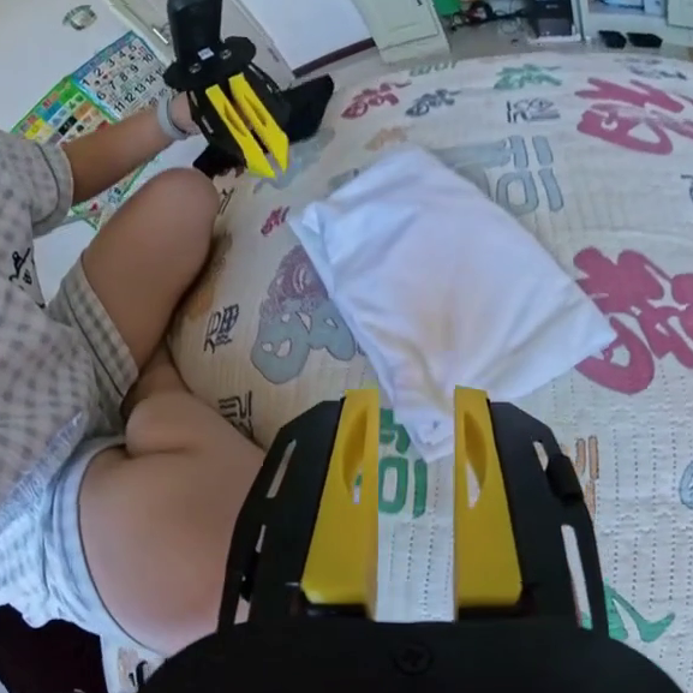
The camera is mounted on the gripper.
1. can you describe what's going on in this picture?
a folded white cloth lies on a pale quilted cover printed with colourful characters, with a black and yellow gripper close to the camera. a person in checked clothes sits on the left, and a second similar gripper is near their arm. there's a colourful chart on the wall and some cabinets in the background.
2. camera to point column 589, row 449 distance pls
It's 18.1 cm away.
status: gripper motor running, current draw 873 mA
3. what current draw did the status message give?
the status message gave a current draw of 873 mA.
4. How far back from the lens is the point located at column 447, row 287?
Maybe 29.2 cm.
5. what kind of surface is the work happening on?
it's a pale quilted bed cover or mat printed with colourful characters.
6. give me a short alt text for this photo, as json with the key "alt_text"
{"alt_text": "two black and yellow grippers near a folded white cloth on a patterned quilted cover, with a seated person on the left"}
